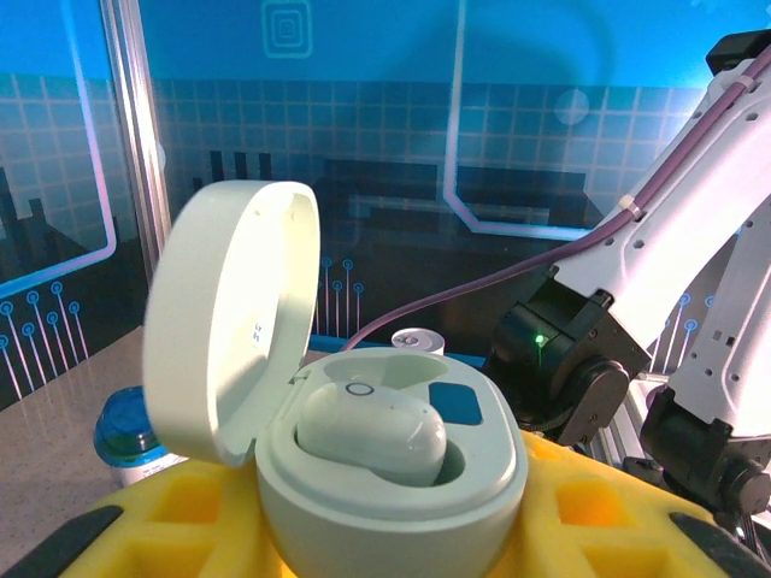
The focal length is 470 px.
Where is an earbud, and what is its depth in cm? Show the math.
Pixel: (383, 430)
Opposite edges: (304, 406), (445, 452)
Apparent size = √((445 - 304)² + (452 - 406)²) = 148 px
Physical size ≈ 2.1 cm
Distance = focal length × physical size / apparent size = 470 × 2.1 / 148 = 6.7 cm
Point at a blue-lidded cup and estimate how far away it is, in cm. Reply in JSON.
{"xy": [127, 444], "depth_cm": 39.9}
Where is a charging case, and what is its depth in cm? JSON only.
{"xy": [225, 252], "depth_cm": 5.1}
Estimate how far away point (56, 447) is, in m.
0.536
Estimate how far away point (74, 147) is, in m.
0.656
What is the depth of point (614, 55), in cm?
58.0
